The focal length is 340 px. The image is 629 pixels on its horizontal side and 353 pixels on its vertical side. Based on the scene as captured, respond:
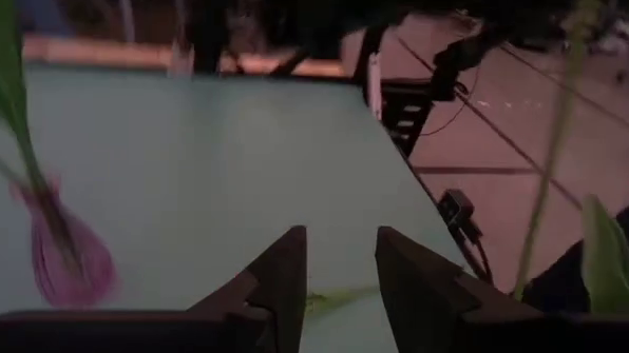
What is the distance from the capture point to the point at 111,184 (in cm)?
48.6

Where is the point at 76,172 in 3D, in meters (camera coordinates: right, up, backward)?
(-0.346, 0.006, -0.492)

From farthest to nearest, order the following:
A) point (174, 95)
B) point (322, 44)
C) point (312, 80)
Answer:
point (312, 80) > point (174, 95) > point (322, 44)

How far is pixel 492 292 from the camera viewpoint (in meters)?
0.065

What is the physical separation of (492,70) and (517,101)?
31.93 inches

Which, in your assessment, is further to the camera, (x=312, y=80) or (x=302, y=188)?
(x=312, y=80)

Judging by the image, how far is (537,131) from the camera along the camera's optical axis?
9.858ft

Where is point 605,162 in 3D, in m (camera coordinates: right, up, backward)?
(2.380, 0.112, -2.772)

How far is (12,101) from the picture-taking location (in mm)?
253

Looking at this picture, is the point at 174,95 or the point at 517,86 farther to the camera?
the point at 517,86

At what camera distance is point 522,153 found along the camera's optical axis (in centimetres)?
267.0

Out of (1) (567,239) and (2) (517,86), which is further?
(2) (517,86)

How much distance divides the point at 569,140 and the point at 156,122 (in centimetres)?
346.9

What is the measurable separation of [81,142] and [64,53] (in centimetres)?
33.8

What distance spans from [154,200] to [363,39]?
577 mm

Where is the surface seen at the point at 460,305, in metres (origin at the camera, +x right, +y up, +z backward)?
(0.026, -0.023, -0.060)

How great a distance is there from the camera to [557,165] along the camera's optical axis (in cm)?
261.5

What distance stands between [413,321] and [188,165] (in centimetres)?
52.0

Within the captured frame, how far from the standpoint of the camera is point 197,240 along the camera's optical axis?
438 mm

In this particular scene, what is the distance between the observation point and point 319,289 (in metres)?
0.413

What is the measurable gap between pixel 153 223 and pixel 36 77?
0.473 metres

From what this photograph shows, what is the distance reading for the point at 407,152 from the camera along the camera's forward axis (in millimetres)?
1012

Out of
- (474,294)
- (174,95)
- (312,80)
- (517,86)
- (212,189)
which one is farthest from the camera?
(517,86)
